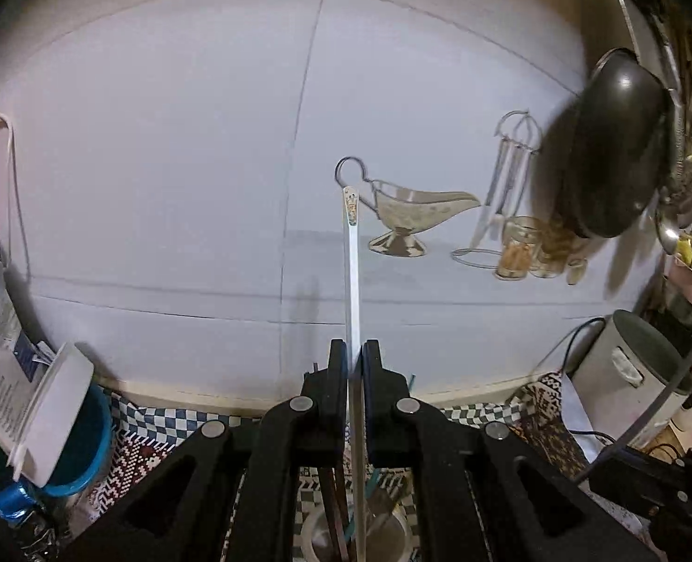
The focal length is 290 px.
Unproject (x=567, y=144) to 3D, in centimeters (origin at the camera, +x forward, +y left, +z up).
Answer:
(20.7, -23.0, 14.3)

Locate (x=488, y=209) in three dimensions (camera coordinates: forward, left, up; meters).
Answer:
(0.239, -0.133, 0.067)

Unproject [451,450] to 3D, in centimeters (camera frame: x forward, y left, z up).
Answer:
(6.0, -2.6, -4.3)

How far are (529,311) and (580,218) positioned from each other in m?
0.150

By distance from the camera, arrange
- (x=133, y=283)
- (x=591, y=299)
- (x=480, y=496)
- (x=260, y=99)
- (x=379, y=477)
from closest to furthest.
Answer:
1. (x=480, y=496)
2. (x=260, y=99)
3. (x=379, y=477)
4. (x=133, y=283)
5. (x=591, y=299)

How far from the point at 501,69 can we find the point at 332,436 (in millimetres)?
279

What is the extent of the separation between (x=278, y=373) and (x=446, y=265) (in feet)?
0.705

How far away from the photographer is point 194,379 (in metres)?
0.296

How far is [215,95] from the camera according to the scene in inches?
6.23

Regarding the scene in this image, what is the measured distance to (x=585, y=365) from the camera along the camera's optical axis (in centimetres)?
37.9

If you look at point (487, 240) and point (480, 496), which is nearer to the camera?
point (480, 496)

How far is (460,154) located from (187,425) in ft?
1.387

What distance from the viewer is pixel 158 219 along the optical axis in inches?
7.79

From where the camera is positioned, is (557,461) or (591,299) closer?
(557,461)

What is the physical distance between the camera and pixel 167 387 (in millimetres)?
298

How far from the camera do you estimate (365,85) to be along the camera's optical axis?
172 millimetres

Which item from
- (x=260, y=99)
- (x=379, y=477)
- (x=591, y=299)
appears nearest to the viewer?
(x=260, y=99)

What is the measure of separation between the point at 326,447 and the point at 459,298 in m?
0.256

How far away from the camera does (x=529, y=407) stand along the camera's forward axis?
0.369 meters

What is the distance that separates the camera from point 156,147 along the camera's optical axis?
6.61 inches

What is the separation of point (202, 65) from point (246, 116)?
2.26 inches

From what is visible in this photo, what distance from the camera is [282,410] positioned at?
77mm

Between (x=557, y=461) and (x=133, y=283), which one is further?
(x=557, y=461)
